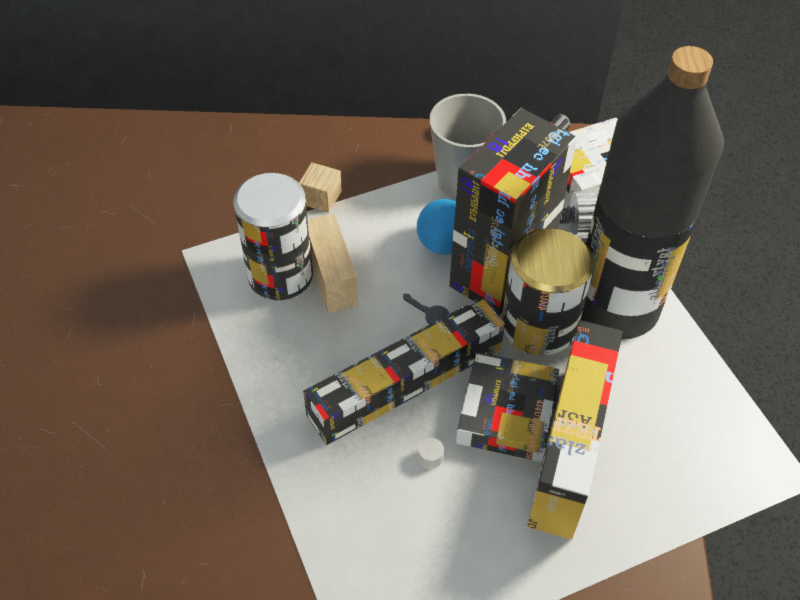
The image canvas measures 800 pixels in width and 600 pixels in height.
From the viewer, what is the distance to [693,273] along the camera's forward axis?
1.791 meters

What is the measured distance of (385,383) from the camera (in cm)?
88.8

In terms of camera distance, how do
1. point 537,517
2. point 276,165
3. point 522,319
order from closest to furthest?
point 537,517 < point 522,319 < point 276,165

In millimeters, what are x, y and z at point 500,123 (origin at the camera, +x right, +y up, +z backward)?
(104, 183, -1031)

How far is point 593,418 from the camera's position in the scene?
0.820 meters

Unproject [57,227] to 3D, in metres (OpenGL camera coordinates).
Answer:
(-0.362, 0.077, -1.053)

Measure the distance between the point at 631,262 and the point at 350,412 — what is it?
28.1 centimetres

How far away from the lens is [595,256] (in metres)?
0.909

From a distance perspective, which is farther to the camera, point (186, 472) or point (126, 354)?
point (126, 354)

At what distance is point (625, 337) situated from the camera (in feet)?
3.184

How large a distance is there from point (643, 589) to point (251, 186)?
0.494 m

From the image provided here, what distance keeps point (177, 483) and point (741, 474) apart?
50.1cm

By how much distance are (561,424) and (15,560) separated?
1.544 ft

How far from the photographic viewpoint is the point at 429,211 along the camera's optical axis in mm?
1000

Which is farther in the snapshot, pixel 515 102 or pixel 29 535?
pixel 515 102

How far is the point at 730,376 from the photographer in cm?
94.9

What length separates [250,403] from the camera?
92.8 centimetres

